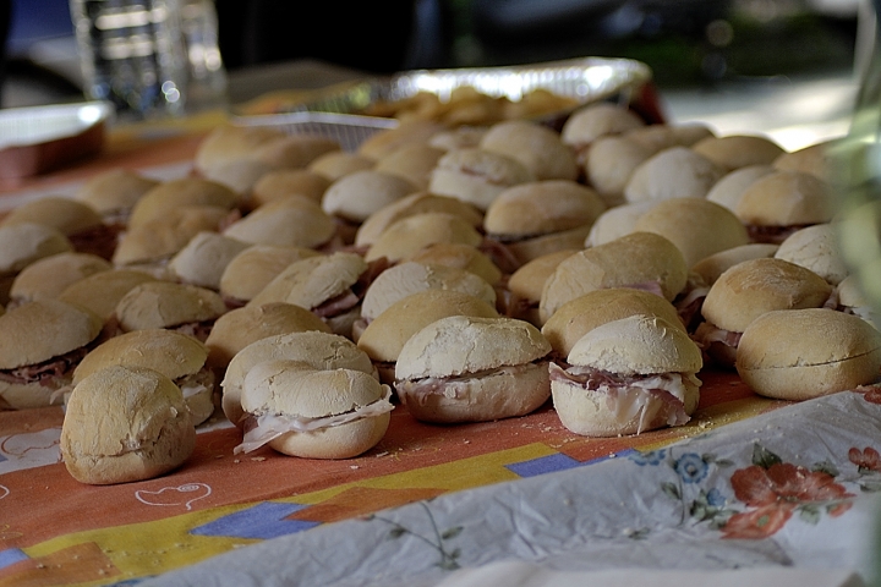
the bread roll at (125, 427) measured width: 2.4 inches
